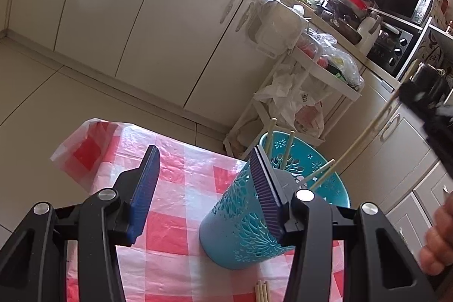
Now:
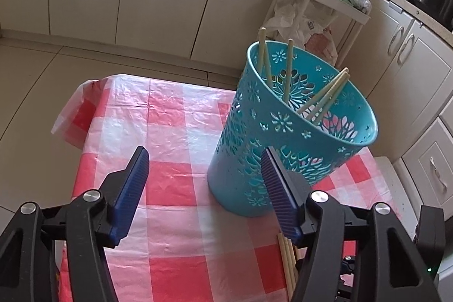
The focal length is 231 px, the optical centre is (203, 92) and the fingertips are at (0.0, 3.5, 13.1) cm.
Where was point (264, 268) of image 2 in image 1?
out of view
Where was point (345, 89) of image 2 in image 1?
[330, 178]
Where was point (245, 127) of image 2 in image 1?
[247, 202]
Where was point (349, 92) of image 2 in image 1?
[332, 178]
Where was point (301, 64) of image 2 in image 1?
[296, 151]
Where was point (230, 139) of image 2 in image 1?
[230, 208]
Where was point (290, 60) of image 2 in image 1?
[289, 148]
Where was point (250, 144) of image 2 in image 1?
[248, 215]
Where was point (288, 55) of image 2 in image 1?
[287, 143]
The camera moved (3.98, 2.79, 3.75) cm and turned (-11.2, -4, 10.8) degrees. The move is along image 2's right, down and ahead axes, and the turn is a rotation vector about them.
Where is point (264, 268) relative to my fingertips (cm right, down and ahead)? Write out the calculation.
Same point in image 1: out of view, so can't triangulate
Depth by eye ≈ 18.5 cm
Right of the camera ≈ 6.5 cm
Down from the camera ≈ 18.7 cm
Offset = (right, down, depth) - fingertips = (6.5, 18.7, 18.5) - (0.0, 3.5, 13.1) = (6.5, 15.2, 5.4) cm
Would the fingertips close on that exact spot? no
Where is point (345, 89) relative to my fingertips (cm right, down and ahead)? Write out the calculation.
Same point in image 1: (330, 178)
Lens distortion: too large to triangulate
Depth by eye ≈ 20.9 cm
Right of the camera ≈ 14.9 cm
Down from the camera ≈ -0.4 cm
Offset = (right, down, depth) - fingertips = (14.9, -0.4, 20.9) - (0.0, 3.5, 13.1) = (14.9, -3.9, 7.8) cm
Would the fingertips close on that exact spot? no
